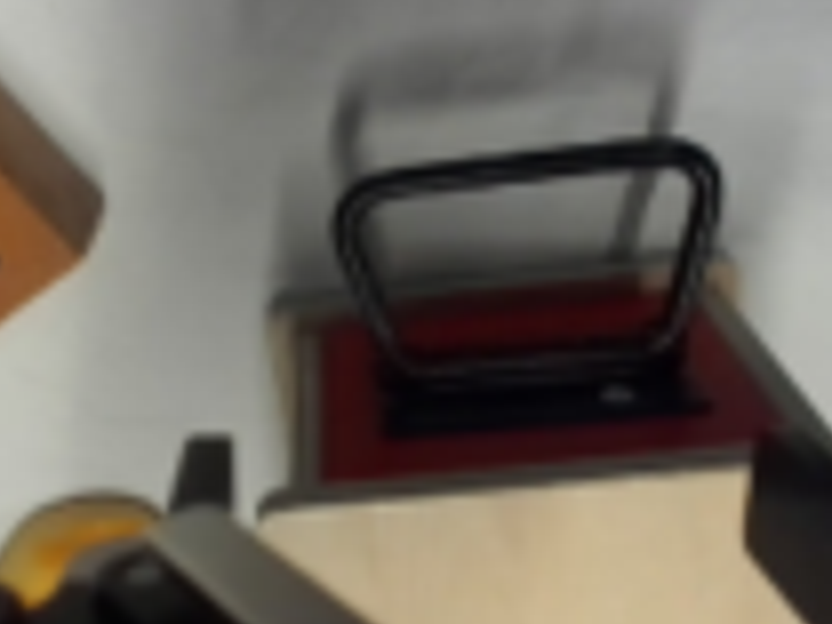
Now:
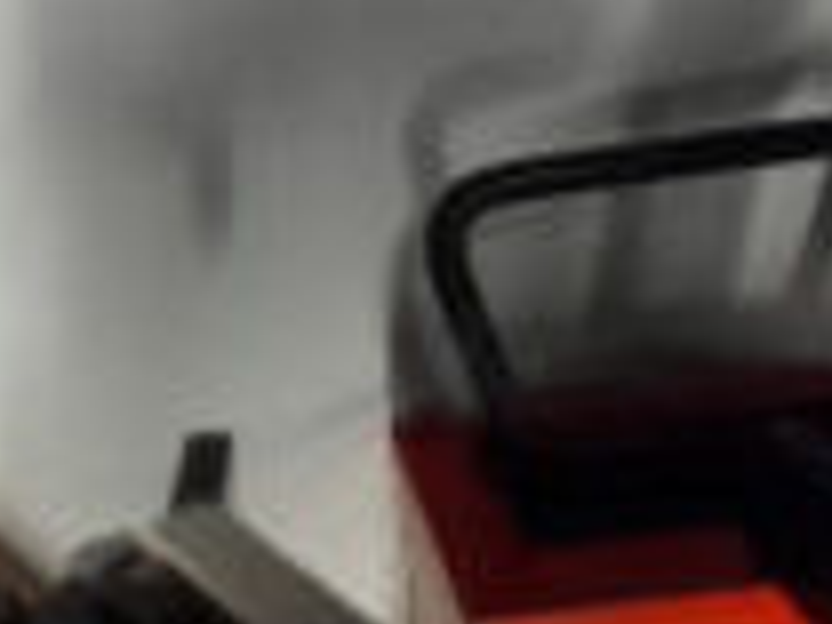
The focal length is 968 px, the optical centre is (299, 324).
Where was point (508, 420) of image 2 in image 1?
moved
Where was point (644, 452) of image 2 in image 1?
moved
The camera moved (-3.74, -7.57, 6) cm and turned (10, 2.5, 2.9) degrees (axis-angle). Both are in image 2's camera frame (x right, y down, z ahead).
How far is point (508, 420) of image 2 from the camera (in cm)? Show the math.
Match in image 1: it moved, so can't triangulate
Depth ≈ 19.7 cm
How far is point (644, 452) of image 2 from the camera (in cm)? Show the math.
Match in image 1: it moved, so can't triangulate
Depth ≈ 19.2 cm
